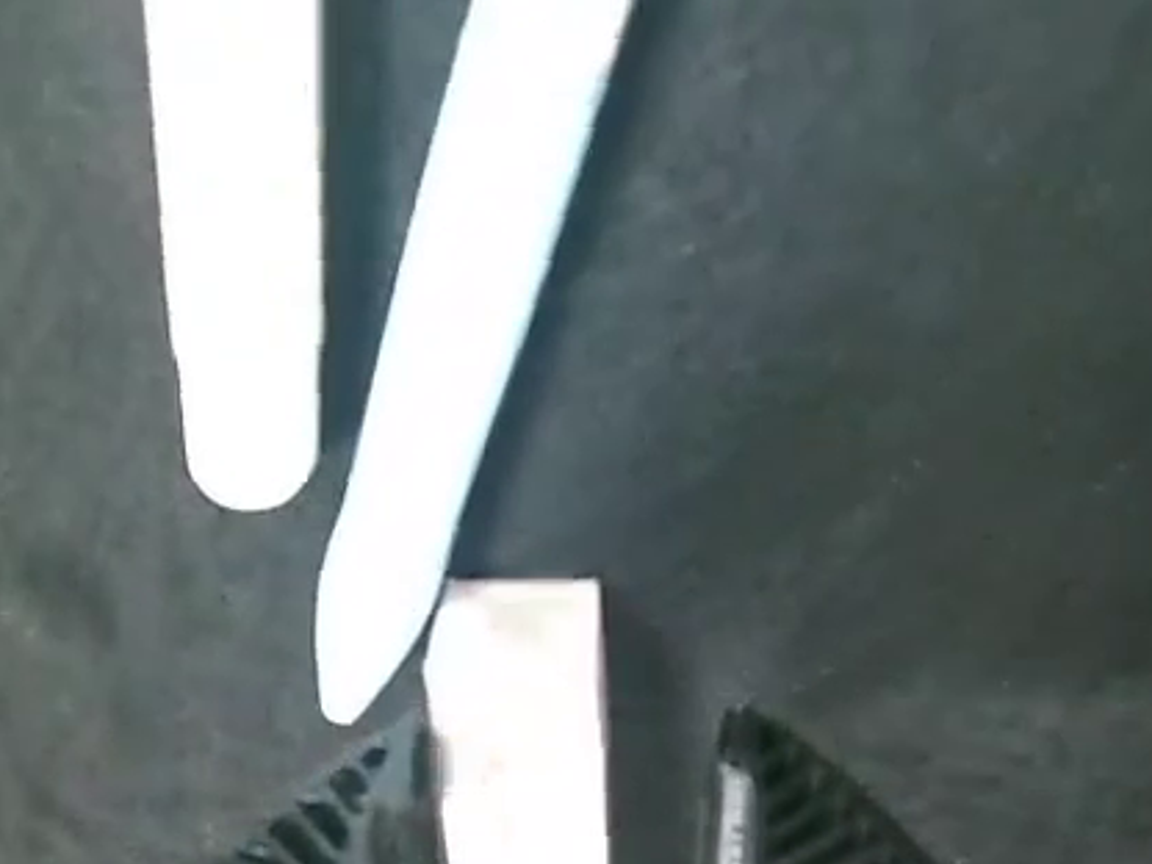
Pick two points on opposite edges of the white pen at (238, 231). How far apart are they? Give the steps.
Physical span ≈ 1.3 cm
Endpoints: (162, 231), (322, 231)
Apparent span = 322 − 162 = 160 px
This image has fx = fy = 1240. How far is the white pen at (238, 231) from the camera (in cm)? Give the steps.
Distance = focal length × physical span / apparent span = 1240 × 1.3 / 160 = 10.1 cm
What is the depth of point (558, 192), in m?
0.099
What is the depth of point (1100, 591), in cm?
12.0
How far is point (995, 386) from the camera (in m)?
0.110
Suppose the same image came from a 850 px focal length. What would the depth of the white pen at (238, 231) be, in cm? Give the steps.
Distance = focal length × physical span / apparent span = 850 × 1.3 / 160 = 6.9 cm
